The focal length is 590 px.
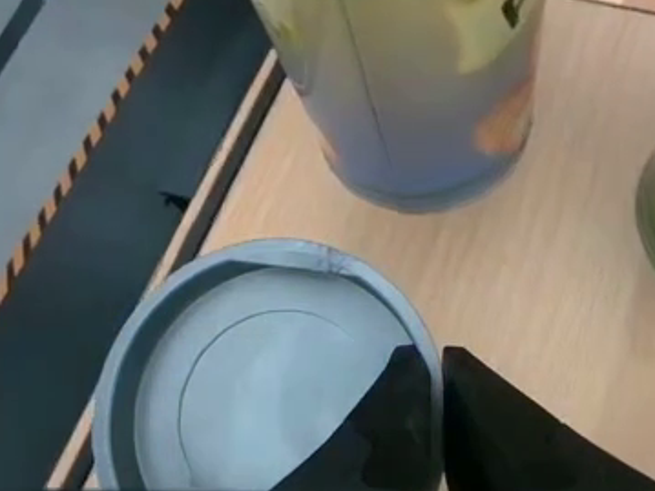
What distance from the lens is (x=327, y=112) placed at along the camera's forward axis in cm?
14.2

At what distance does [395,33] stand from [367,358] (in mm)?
60

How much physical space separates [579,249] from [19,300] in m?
1.281

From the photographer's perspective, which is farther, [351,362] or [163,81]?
[163,81]

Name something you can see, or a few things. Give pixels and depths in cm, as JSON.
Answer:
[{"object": "can", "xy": [263, 365], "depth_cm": 11.9}]

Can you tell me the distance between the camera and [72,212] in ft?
4.219

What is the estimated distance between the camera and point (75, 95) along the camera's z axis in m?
1.418

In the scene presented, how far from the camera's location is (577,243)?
160 mm

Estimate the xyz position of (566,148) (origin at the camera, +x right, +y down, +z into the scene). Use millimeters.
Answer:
(71, -29, 171)

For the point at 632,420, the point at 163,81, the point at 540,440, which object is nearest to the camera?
the point at 540,440

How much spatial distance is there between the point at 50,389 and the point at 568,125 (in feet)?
3.868

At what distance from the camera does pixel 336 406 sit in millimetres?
114

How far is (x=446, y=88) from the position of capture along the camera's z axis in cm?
12.2

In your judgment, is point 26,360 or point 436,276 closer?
point 436,276

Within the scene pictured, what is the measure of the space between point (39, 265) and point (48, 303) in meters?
0.092

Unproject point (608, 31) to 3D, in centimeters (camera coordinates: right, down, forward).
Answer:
(8.8, -6.7, 18.1)

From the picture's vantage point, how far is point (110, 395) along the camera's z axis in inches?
4.62

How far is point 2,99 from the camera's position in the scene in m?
1.465
